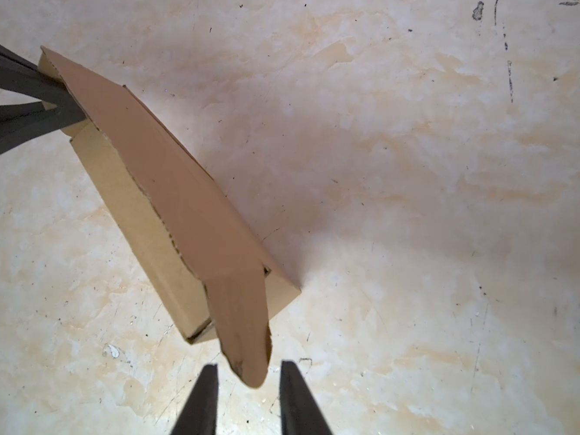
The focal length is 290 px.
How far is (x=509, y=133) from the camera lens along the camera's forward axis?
303 mm

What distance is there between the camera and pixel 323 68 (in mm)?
337

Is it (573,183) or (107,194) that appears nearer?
(107,194)

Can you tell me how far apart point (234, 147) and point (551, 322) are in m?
0.314

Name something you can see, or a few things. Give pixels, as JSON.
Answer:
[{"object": "box", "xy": [175, 188]}]

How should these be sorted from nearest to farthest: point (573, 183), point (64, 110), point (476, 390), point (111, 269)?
1. point (64, 110)
2. point (476, 390)
3. point (573, 183)
4. point (111, 269)

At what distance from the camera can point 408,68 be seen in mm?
327

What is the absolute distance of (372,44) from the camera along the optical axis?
1.108 feet

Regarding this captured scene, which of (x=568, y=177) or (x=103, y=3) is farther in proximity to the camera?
(x=103, y=3)

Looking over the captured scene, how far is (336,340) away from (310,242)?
3.39 inches

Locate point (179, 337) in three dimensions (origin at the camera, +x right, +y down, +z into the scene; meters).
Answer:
(-0.114, 0.115, 0.287)

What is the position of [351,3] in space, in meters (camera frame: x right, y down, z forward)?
(0.068, -0.231, 0.352)

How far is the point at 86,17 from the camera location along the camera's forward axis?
15.71 inches

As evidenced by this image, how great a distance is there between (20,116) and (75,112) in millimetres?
29

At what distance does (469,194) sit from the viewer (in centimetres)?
29.4

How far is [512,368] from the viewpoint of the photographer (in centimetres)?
26.2

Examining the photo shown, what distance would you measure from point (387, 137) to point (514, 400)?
229 mm

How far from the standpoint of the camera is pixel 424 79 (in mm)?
322
